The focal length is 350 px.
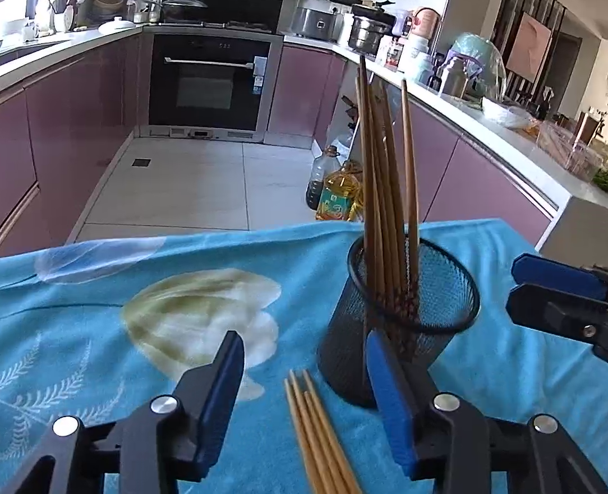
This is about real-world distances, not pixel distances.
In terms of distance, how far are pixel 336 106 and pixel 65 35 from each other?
5.567ft

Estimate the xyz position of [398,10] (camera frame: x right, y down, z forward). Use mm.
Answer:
(539, -1352, 1587)

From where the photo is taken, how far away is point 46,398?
0.169m

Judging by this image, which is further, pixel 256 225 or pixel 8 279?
pixel 256 225

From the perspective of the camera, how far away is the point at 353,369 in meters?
0.219

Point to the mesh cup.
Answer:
(399, 330)

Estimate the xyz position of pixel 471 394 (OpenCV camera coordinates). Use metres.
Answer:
(0.142, 0.125, 0.249)

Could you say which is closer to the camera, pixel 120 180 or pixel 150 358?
pixel 150 358

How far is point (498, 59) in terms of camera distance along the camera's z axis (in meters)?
1.299

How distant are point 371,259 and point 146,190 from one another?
5.622 feet

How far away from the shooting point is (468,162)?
0.874m

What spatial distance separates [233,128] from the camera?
227.1 centimetres

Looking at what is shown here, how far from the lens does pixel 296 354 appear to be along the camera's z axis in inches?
10.05

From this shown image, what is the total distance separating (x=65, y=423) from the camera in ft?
0.204

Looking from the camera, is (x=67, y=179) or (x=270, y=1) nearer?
(x=67, y=179)

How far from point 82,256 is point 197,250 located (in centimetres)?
11.0

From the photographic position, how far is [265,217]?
66.64 inches

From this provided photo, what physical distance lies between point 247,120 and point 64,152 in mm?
1420
